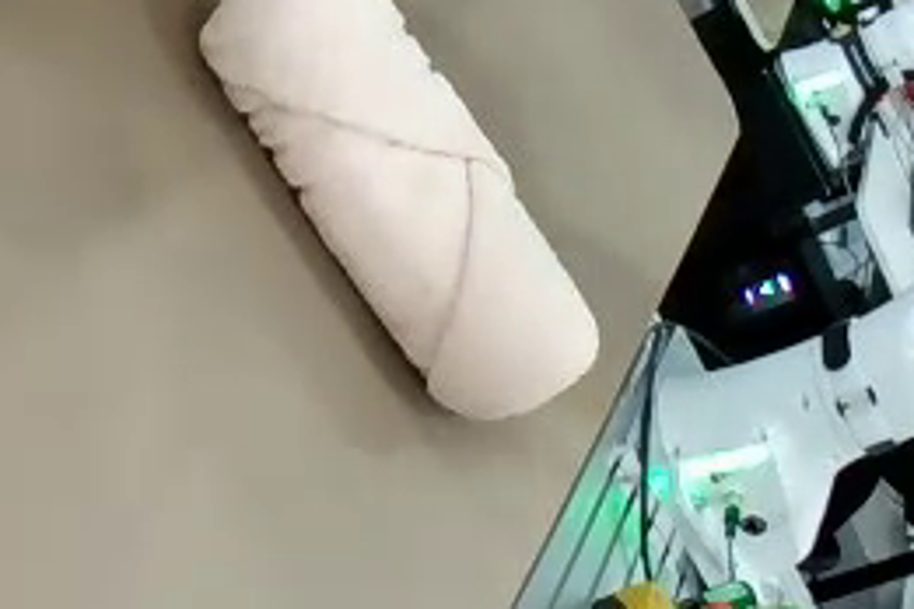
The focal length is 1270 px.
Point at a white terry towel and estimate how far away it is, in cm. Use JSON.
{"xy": [386, 159], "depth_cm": 48.5}
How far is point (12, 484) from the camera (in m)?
0.35
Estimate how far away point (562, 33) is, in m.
0.84
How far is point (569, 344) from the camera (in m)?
0.51
